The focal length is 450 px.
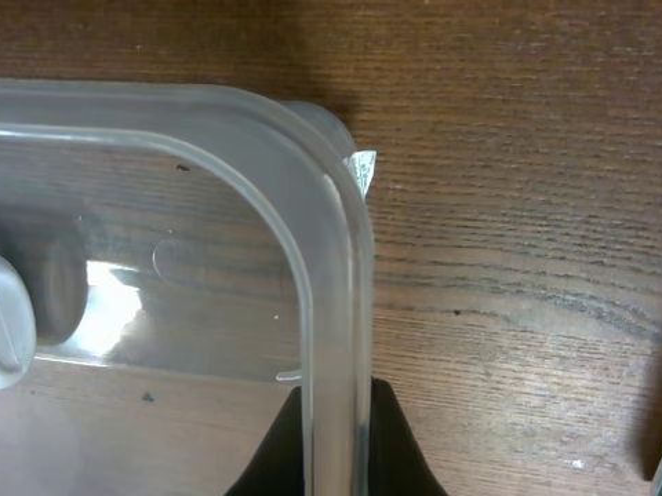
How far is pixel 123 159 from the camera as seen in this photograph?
16.0cm

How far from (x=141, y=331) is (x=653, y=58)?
20.1 cm

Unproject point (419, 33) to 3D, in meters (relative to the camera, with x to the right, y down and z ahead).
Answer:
(0.026, -0.062, 0.129)

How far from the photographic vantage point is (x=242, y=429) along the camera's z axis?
201 millimetres

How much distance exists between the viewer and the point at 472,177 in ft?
0.465

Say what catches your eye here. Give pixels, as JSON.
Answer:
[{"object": "wall", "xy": [335, 441]}]

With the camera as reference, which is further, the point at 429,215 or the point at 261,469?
the point at 429,215

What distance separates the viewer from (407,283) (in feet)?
0.522

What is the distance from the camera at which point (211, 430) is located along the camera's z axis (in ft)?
0.673

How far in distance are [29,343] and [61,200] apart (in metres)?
0.064

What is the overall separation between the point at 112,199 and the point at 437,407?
0.149m

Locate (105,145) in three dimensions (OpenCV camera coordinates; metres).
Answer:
(-0.081, -0.037, 0.159)

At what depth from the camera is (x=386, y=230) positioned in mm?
153

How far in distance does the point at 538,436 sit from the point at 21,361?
8.28 inches

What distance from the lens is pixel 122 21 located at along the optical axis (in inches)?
5.52

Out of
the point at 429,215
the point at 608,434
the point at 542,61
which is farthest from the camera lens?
the point at 608,434

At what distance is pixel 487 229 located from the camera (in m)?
0.147

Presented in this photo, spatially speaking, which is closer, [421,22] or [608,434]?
[421,22]
